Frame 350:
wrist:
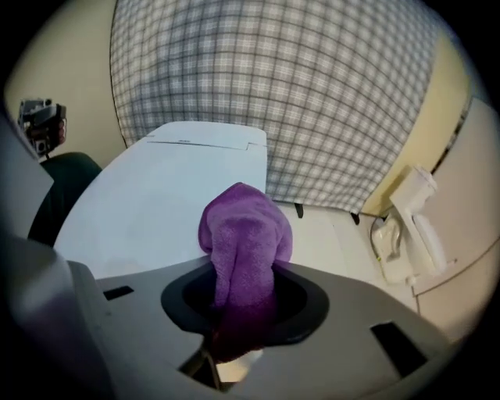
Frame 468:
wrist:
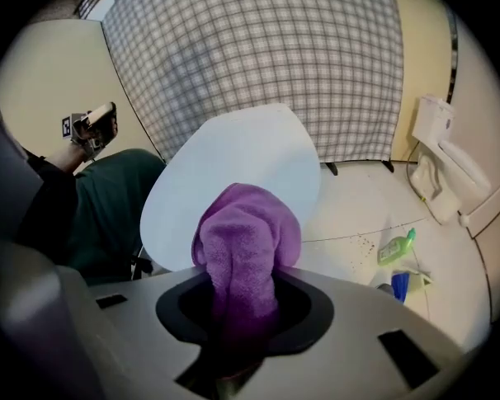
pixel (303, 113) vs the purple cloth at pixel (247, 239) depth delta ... 20.8 inches.
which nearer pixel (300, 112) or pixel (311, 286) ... Pixel (311, 286).
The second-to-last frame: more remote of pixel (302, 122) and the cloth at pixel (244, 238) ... Pixel (302, 122).
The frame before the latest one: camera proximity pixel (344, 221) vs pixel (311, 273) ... Pixel (311, 273).
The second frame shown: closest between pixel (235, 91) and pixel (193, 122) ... Pixel (235, 91).
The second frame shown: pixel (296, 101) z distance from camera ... 22.6 inches.
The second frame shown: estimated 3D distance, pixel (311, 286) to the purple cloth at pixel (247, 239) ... 2.1 inches.
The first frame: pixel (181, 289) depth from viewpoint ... 2.0 inches.
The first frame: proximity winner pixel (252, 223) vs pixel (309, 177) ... Pixel (252, 223).
